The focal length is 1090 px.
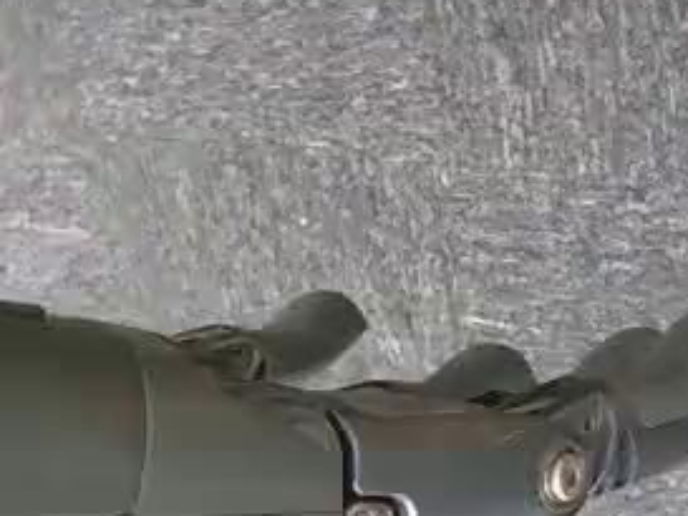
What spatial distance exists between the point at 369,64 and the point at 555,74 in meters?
0.160

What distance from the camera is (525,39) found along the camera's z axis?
2.242 ft

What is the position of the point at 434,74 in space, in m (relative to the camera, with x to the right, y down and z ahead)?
(0.064, -0.127, 0.745)

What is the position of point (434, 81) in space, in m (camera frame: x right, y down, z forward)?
(0.064, -0.122, 0.746)

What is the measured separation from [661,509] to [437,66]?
337mm

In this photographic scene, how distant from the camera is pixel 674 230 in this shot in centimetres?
64.8

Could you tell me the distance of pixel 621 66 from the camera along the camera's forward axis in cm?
64.0

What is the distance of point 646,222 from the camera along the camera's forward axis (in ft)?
2.171

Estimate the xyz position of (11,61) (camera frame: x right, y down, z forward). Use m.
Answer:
(-0.328, -0.198, 1.125)

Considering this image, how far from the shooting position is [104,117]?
1040 mm

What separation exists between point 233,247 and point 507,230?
304 millimetres

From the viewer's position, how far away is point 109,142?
104.7 cm

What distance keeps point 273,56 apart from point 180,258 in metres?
0.247

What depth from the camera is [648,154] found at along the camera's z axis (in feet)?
2.116

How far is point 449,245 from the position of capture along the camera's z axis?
78.4 cm

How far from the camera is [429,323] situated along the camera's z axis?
82.2 cm
